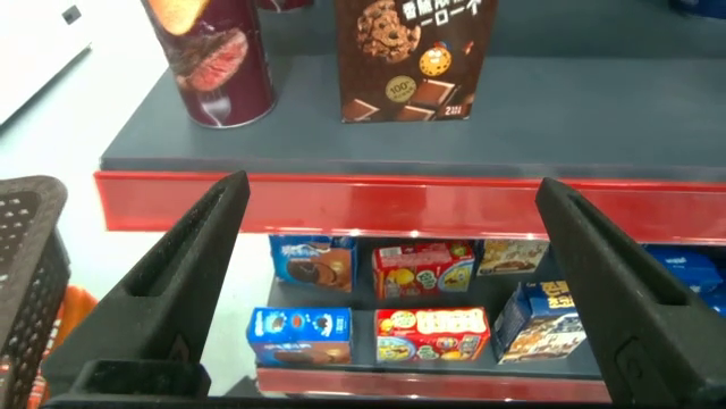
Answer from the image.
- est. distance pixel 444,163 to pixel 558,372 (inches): 17.8
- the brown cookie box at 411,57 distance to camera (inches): 8.6
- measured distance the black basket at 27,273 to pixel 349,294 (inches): 16.7
